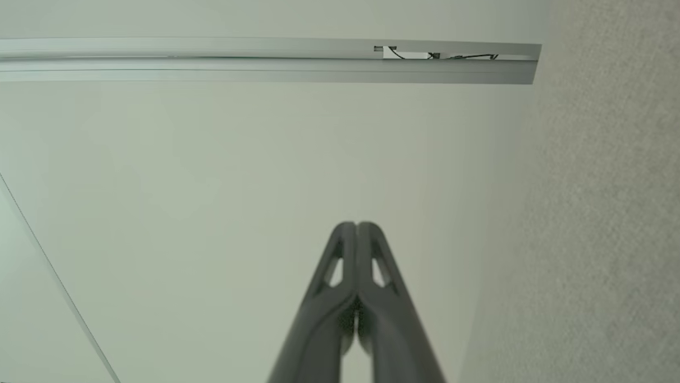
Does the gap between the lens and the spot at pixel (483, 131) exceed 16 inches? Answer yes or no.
Yes

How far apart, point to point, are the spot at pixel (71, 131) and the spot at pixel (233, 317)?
Just about 547 millimetres.

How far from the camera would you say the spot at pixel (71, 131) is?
Roughly 758 millimetres.

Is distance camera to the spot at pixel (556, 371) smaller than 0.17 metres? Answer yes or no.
No

